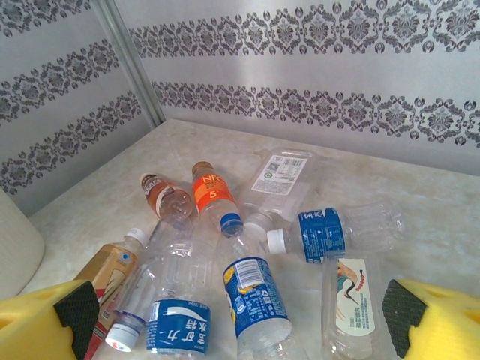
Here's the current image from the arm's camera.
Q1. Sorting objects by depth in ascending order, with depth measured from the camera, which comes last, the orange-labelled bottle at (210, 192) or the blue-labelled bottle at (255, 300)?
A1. the orange-labelled bottle

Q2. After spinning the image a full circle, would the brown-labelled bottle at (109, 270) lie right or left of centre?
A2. left

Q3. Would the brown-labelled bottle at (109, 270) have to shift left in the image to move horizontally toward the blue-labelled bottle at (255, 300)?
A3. no

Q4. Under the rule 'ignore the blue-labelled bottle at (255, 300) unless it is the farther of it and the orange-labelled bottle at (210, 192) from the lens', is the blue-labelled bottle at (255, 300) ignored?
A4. yes

